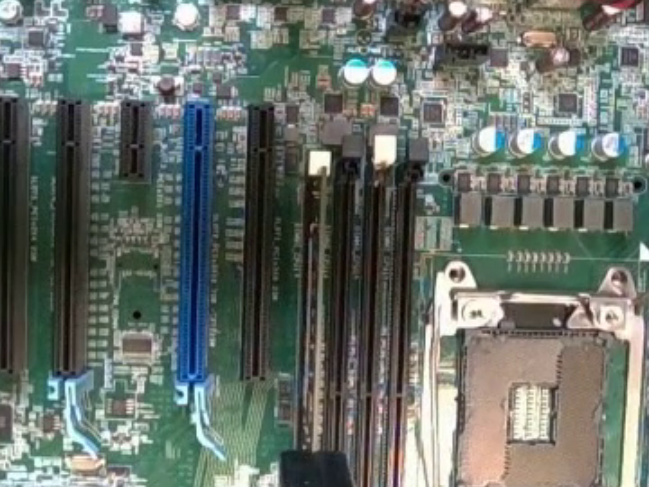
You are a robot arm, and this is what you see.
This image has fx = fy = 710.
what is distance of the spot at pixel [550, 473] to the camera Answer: about 9.8 in
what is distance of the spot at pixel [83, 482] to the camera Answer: about 9.1 in
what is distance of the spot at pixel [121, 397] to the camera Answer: about 9.2 in
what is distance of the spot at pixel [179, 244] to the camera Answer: about 9.2 in
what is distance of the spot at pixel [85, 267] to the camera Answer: about 9.0 in
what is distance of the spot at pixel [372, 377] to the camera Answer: about 9.4 in
